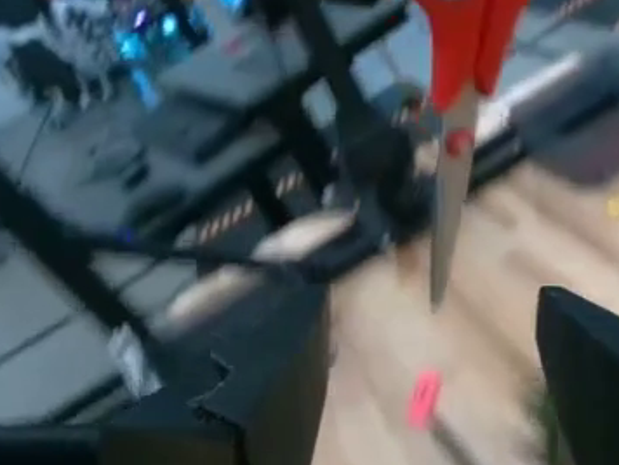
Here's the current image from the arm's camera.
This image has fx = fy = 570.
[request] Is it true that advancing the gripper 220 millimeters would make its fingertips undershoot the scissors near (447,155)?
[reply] No.
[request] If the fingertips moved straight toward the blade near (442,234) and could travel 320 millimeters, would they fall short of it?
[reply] No.
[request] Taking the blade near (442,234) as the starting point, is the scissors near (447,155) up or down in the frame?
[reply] Up.
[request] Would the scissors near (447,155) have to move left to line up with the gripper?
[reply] Yes.
